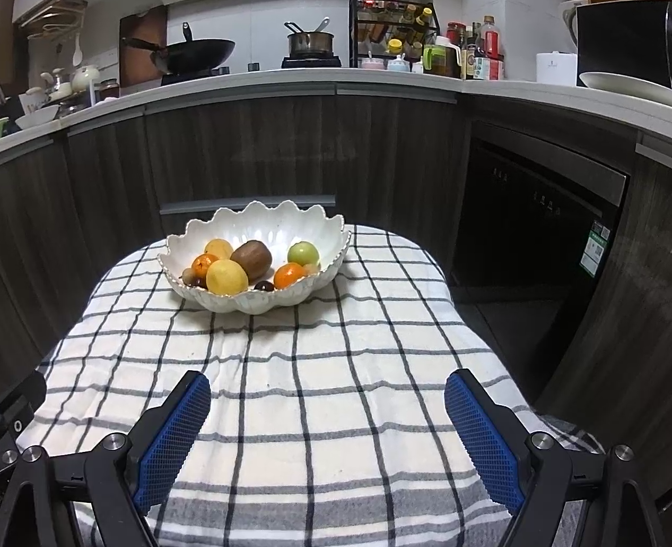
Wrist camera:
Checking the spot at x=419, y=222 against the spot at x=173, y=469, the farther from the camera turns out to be the spot at x=419, y=222.
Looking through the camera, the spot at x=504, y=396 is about 29 cm away.
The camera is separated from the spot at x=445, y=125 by 88 cm.
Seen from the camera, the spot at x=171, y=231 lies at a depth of 102 cm.
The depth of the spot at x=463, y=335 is 39 cm.
